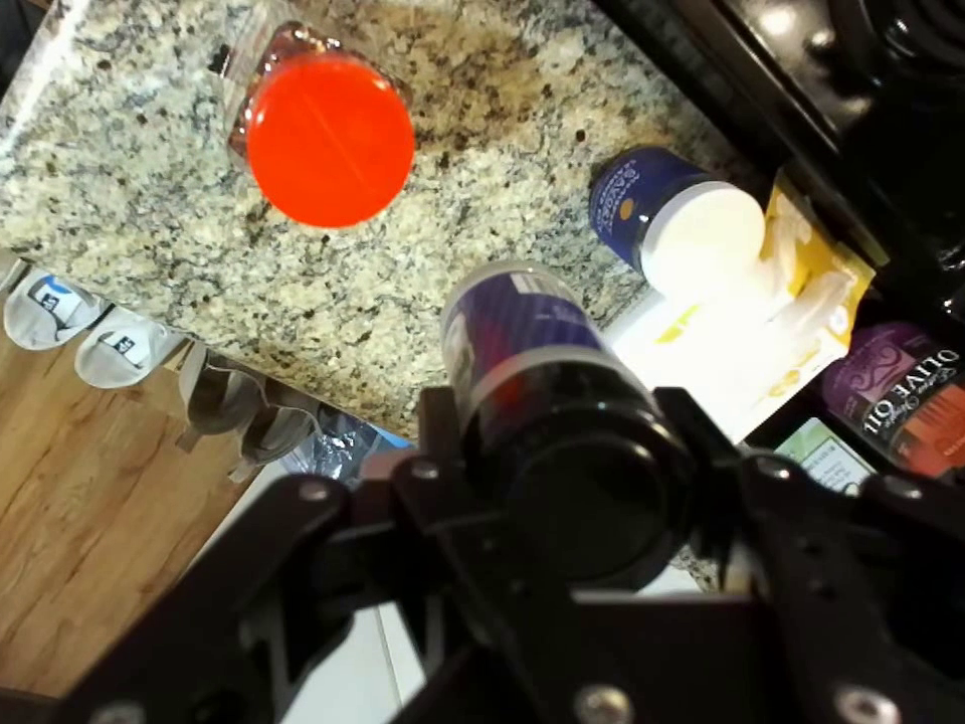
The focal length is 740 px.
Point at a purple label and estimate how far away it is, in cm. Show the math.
Location: (649, 174)
Edge pixels: (606, 243), (672, 153)
Span in the image = √((672 − 606)² + (243 − 153)²) = 112 px
Real span ≈ 6.0 cm
Distance = focal length × real span / span in the image = 740 × 6.0 / 112 = 39.6 cm
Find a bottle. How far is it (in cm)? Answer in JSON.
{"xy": [931, 408], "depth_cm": 44.5}
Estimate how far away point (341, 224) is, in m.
0.260
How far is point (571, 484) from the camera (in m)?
0.132
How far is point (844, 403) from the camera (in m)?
0.498
